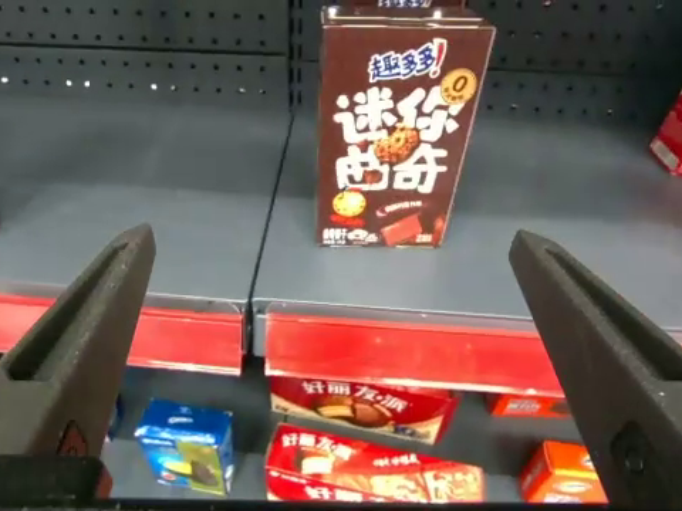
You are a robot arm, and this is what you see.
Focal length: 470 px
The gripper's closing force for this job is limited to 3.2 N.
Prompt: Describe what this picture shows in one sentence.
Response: A gripper's two jaws face store-style shelves, with a brown cookie box standing on the upper shelf and red, blue and orange snack boxes on the shelf below.

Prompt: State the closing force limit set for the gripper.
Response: The gripper's closing force is limited to 3.2 N.

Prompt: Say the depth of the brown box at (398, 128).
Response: 26.8cm

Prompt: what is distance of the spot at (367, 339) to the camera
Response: 28.2cm

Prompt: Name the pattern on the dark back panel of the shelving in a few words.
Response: Rows of small round holes

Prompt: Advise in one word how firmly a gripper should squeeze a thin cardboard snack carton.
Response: Gently

